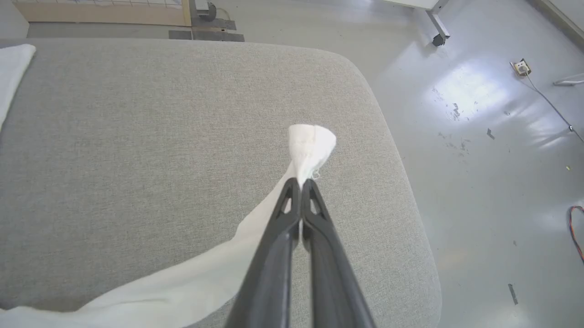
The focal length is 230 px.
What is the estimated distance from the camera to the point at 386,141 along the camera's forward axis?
372 millimetres

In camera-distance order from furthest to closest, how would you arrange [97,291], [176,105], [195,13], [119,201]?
[195,13], [176,105], [119,201], [97,291]

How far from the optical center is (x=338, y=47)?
92.3 centimetres

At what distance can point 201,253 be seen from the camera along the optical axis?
22.5cm

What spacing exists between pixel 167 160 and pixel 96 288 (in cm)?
13.6

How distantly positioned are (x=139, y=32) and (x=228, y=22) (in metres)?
0.310

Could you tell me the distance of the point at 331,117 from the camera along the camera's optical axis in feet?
1.201

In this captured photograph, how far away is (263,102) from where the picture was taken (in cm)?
33.4

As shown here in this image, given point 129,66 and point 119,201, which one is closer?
point 119,201

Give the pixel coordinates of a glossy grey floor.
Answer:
(479, 114)

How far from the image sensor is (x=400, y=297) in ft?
0.886

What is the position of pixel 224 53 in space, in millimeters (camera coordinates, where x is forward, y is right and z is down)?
(360, -110, -178)

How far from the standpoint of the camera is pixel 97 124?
249 mm

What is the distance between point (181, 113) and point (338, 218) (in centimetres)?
24.3

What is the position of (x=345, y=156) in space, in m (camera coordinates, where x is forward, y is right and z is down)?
(0.333, 0.079, -0.011)

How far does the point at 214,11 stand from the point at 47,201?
0.871 metres

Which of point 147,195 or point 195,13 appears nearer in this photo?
point 147,195

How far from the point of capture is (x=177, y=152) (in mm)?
264
